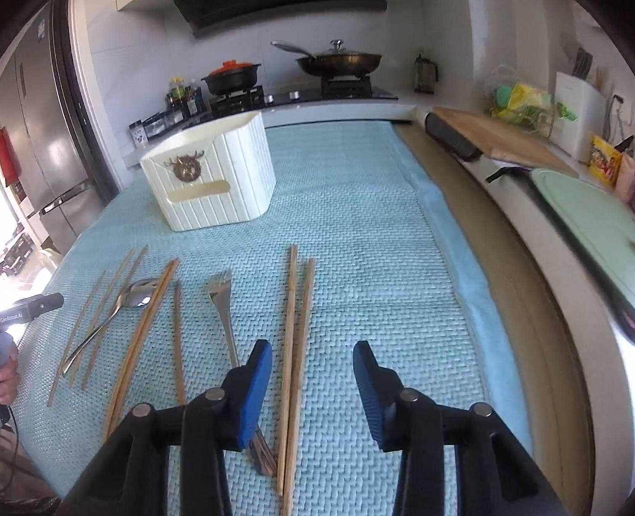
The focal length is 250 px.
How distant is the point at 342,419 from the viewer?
147mm

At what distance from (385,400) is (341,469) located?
10.2 cm

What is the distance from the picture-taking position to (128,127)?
708 millimetres

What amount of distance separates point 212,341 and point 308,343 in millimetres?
87

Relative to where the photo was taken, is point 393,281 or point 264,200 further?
point 264,200

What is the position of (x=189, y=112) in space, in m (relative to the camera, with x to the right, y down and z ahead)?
(-0.625, -0.743, 0.996)

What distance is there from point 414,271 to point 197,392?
0.743 ft

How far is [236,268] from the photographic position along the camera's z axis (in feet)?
0.869

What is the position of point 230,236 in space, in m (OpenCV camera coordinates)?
(-0.112, -0.028, 0.315)

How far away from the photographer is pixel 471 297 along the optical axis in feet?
0.675

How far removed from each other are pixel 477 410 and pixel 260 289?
215 mm

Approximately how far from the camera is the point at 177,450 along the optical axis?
129 millimetres

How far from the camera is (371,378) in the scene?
3.29 inches

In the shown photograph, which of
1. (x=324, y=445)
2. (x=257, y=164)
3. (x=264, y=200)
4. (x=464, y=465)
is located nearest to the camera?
(x=464, y=465)

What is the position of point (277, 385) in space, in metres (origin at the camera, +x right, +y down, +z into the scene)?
(-0.030, 0.095, 0.171)

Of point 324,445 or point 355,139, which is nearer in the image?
point 324,445

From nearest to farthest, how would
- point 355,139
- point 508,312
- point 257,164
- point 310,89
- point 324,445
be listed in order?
point 324,445
point 508,312
point 257,164
point 355,139
point 310,89

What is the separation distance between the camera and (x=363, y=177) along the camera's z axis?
0.389m

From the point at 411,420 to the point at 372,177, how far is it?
0.376 m

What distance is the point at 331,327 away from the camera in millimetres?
202

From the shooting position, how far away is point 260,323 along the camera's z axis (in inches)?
8.37

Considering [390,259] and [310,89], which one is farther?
[310,89]

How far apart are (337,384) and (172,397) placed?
0.455ft
